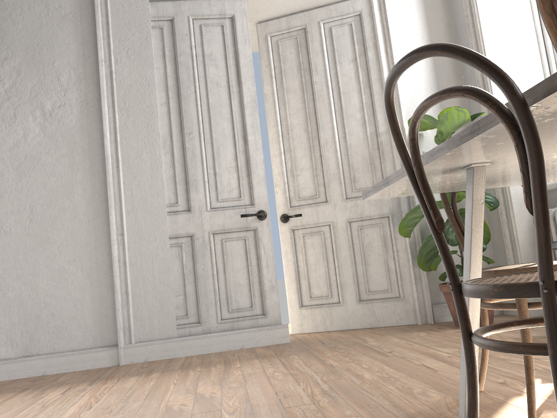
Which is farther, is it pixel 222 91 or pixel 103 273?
pixel 222 91

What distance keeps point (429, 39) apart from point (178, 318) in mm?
3114

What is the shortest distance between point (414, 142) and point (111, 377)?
2.61 meters

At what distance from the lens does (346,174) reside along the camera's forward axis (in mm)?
4092

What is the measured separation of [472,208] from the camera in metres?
1.34

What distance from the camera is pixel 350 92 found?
4.15 metres

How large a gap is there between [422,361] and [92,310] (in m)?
2.34

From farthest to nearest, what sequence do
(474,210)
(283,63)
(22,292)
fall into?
(283,63), (22,292), (474,210)

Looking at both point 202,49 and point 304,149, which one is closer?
point 202,49

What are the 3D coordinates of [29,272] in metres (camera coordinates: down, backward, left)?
(0.43, -3.50, 1.80)

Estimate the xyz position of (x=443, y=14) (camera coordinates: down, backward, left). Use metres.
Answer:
(-1.73, -4.20, -1.43)

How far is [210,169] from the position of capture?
380 cm

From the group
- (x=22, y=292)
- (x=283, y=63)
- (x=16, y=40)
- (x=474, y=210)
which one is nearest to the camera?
(x=474, y=210)

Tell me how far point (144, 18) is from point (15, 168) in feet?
5.05

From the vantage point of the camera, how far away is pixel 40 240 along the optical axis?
3535 millimetres

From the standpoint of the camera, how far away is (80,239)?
357 cm

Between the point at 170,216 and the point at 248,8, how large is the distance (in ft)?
6.44

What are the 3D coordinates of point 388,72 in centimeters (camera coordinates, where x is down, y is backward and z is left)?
(-119, -406, -92)

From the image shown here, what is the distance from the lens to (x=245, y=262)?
147 inches

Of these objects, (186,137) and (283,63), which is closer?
(186,137)

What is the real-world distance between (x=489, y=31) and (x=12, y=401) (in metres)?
4.14

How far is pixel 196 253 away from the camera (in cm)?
367

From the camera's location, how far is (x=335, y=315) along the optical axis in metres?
3.99
